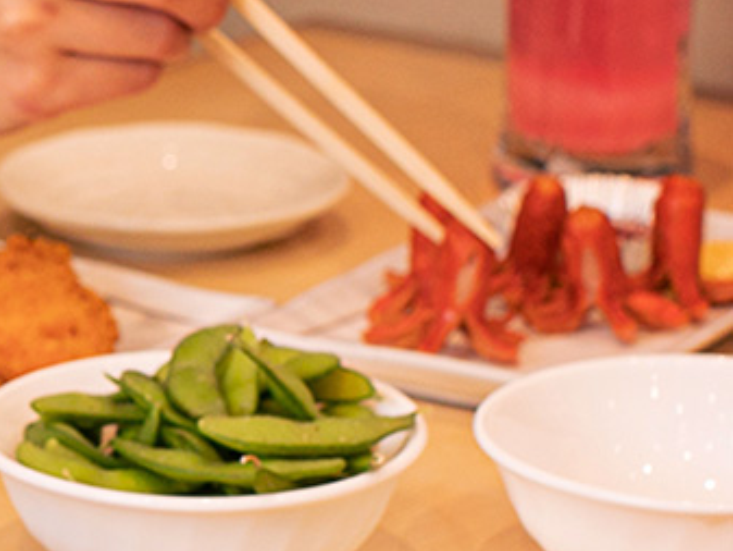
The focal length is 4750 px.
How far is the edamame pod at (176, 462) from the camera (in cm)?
128.8
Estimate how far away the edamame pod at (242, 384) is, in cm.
130.8
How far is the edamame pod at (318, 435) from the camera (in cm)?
128.7
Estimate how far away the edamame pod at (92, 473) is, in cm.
129.9
